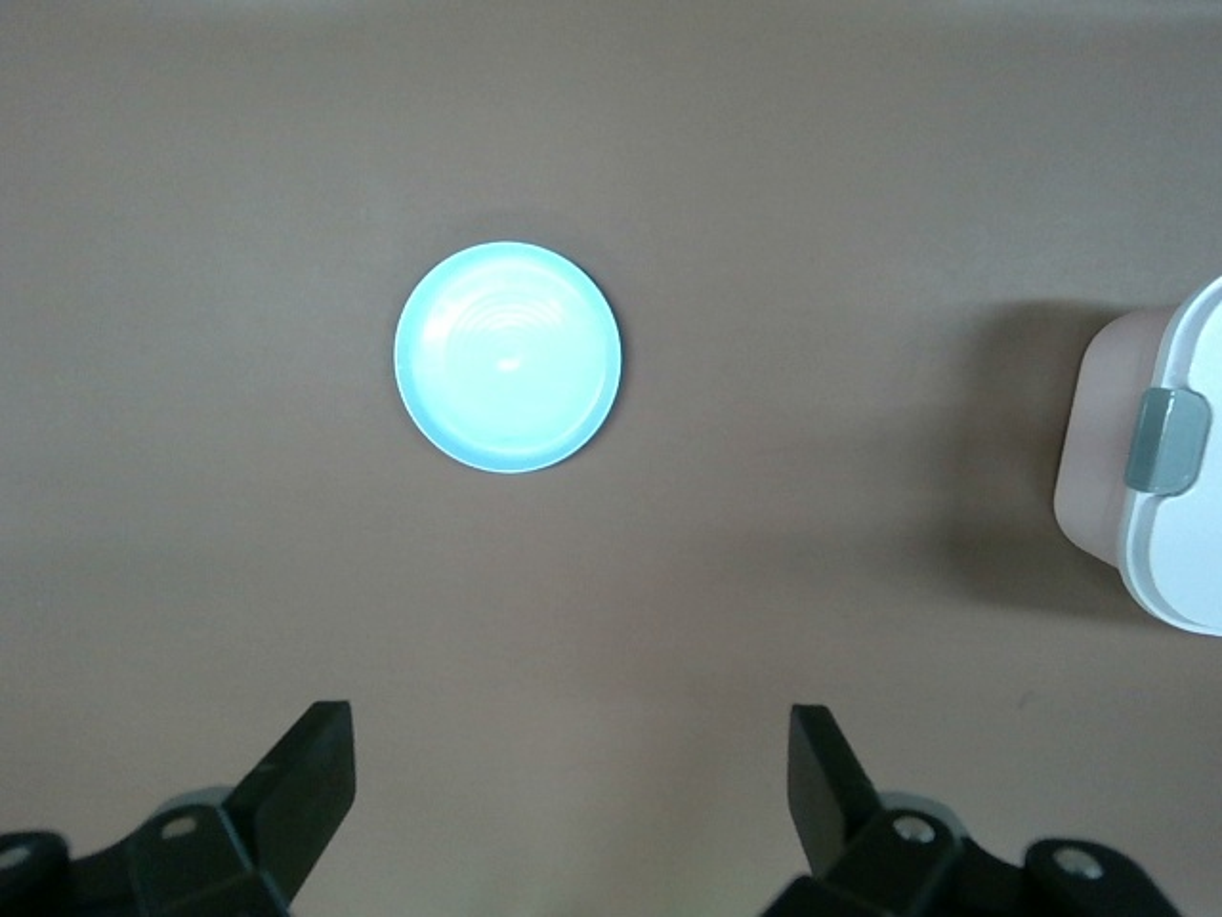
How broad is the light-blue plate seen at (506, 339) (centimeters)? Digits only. 18.6
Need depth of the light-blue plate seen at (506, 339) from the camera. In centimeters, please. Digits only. 60.2
